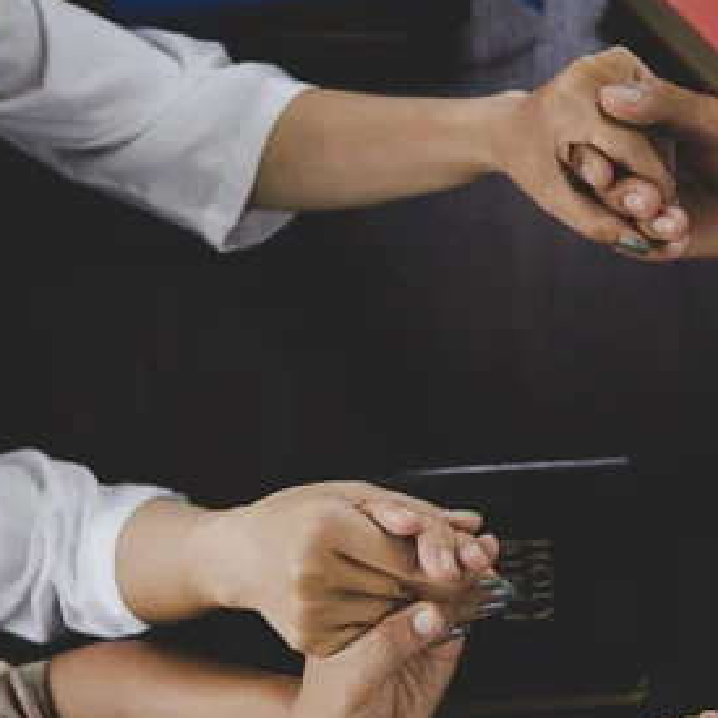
**What's the camera depth reading for the book cover at (552, 583)? In centimetres, please. Tell me briefly.**
Around 94.8 centimeters.

**From the viewpoint of this shot, is point (14, 340) under 48 centimeters away?**
No

**distance from camera to point (580, 134)? In centimetres, please. Answer in a sentence.**
It's 84.3 centimeters away.

